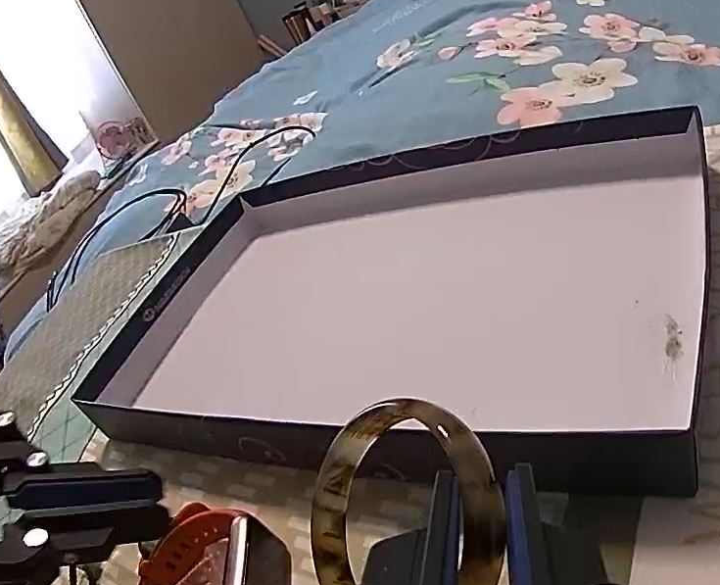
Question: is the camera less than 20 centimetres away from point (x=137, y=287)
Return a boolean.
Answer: false

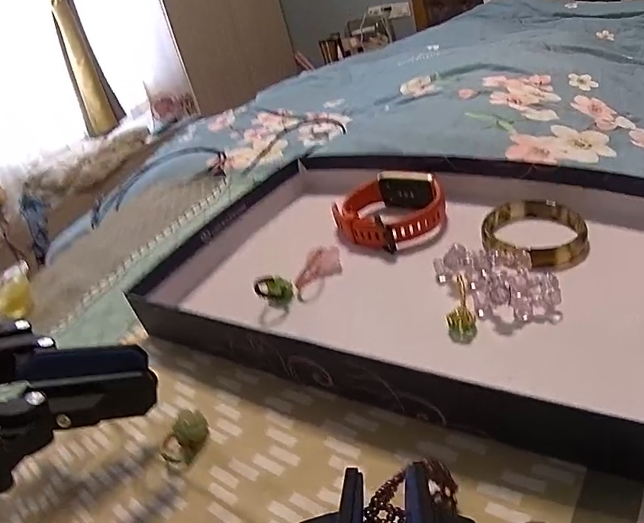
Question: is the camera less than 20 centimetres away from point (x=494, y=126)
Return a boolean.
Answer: false

